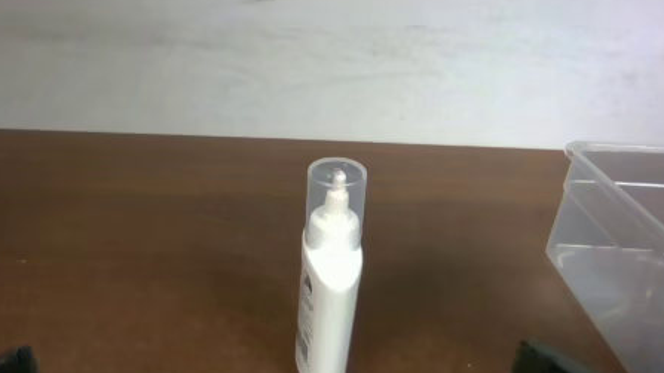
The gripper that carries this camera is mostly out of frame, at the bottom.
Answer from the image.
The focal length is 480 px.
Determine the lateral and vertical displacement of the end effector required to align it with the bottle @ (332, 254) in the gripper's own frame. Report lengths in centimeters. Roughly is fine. Aligning the claw with the bottle @ (332, 254) in the gripper frame takes 3 centimeters to the right and 6 centimeters down.
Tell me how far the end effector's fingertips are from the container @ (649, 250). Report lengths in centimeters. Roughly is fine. Approximately 30 centimeters.
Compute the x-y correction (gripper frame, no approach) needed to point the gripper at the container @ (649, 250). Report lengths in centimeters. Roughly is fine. Move the gripper 23 centimeters to the right and 8 centimeters down.
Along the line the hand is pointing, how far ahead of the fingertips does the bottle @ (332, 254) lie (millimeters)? Approximately 137 millimeters.
